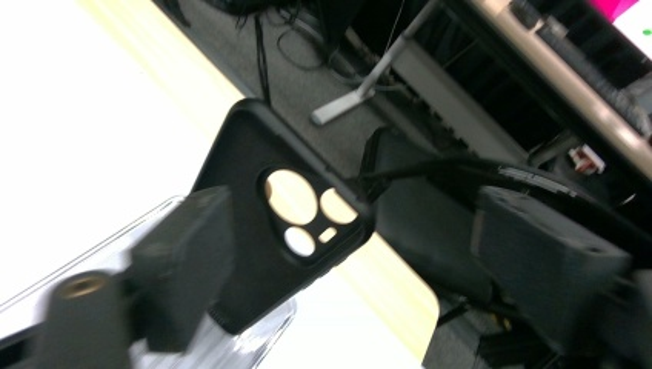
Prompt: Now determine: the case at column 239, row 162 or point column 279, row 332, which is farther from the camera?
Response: Point column 279, row 332

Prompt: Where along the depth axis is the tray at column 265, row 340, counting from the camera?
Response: 25.0 cm

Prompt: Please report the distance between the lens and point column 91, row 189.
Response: 24.6 cm

